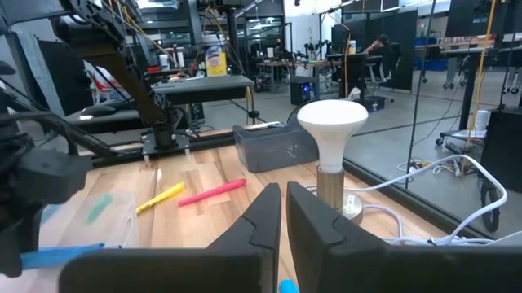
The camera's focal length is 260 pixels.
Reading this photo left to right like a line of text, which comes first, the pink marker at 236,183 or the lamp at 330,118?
the pink marker
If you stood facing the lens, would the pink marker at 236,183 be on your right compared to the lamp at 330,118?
yes
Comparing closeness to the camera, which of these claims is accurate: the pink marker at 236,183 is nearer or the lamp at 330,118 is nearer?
the lamp is nearer
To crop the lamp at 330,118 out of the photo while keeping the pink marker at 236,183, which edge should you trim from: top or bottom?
top
